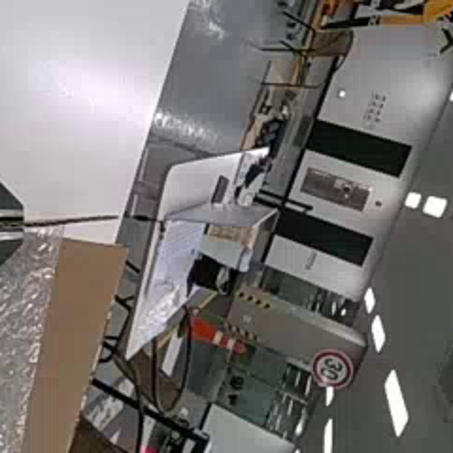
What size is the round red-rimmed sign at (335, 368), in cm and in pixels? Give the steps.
True size ~ 42.4 cm
Opposite edges: (314, 365), (353, 371)
Apparent size = sqrt((353 - 314)**2 + (371 - 365)**2) = 39 px
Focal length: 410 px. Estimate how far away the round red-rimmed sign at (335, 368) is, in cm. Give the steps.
Distance = focal length * true size / apparent size = 410 * 42.4 / 39 = 445.7 cm
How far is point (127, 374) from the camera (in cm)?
194.4
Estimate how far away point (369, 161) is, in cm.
920.9
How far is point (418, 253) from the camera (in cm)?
650.8
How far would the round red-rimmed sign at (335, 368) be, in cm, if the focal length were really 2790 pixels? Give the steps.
Distance = focal length * true size / apparent size = 2790 * 42.4 / 39 = 3033.2 cm
